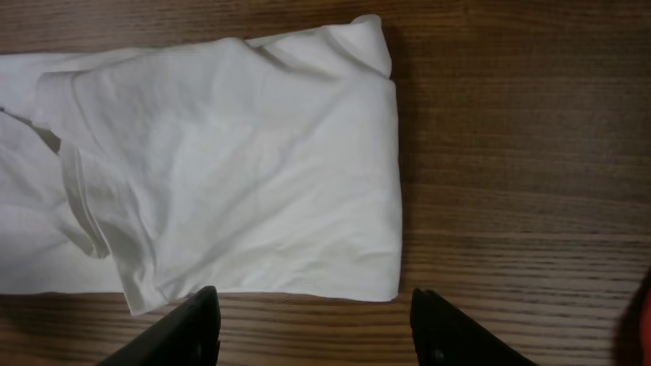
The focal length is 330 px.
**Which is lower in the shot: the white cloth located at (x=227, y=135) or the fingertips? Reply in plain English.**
The fingertips are lower in the shot.

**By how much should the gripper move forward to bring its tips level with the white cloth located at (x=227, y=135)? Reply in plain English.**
The approach depth from the fingertips to the white cloth located at (x=227, y=135) is about 5 in.

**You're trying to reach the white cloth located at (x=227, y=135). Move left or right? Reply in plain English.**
The white cloth located at (x=227, y=135) lies to the gripper's left.

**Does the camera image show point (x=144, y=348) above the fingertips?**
No.

